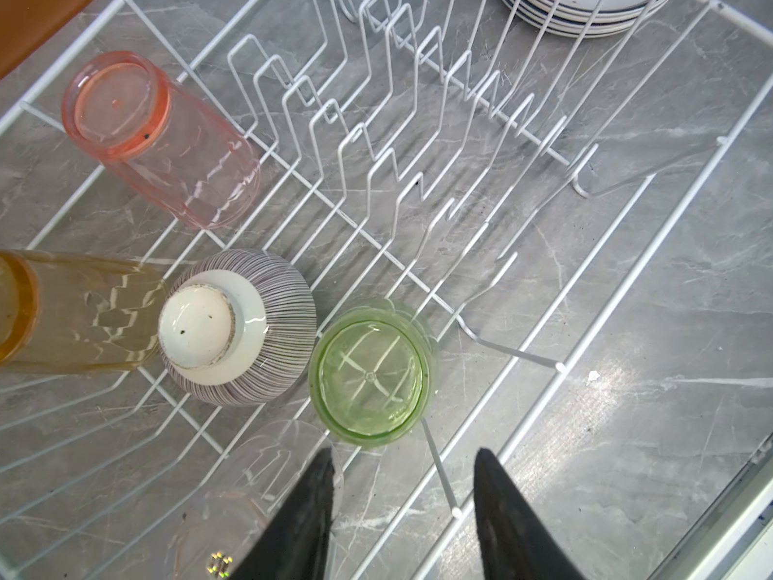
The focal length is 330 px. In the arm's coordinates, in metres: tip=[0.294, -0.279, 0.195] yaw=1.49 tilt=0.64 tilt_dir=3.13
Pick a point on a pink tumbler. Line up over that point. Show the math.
Pink tumbler: pixel (135, 120)
Where the gripper would land: (407, 419)
Offset right in the image ≈ -0.154 m
Offset up in the image ≈ 0.152 m
Image right, in the arm's axes = (cos(yaw), sin(yaw)) = (cos(1.49), sin(1.49)) = (0.081, 0.997)
Image up, in the arm's axes = (-sin(yaw), cos(yaw)) = (-0.997, 0.081)
Move = offset right * image right + offset up * image up = -0.154 * (0.081, 0.997) + 0.152 * (-0.997, 0.081) = (-0.164, -0.141) m
New position = tip + move = (0.294, -0.279) + (-0.164, -0.141) = (0.130, -0.420) m
Length of the move = sqrt((-0.164)^2 + (-0.141)^2) = 0.216 m
Already lined up (within 0.02 m)? 0.216 >= 0.02, so no
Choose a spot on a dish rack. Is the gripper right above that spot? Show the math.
Dish rack: pixel (300, 108)
Where the gripper would land: (407, 419)
Offset right in the image ≈ -0.102 m
Offset up in the image ≈ 0.239 m
Image right, in the arm's axes = (cos(yaw), sin(yaw)) = (cos(1.49), sin(1.49)) = (0.081, 0.997)
Image up, in the arm's axes = (-sin(yaw), cos(yaw)) = (-0.997, 0.081)
Move = offset right * image right + offset up * image up = -0.102 * (0.081, 0.997) + 0.239 * (-0.997, 0.081) = (-0.247, -0.082) m
New position = tip + move = (0.294, -0.279) + (-0.247, -0.082) = (0.047, -0.361) m
Length of the move = sqrt((-0.247)^2 + (-0.082)^2) = 0.260 m
Lined up (within 0.02 m)? 0.260 >= 0.02, so no
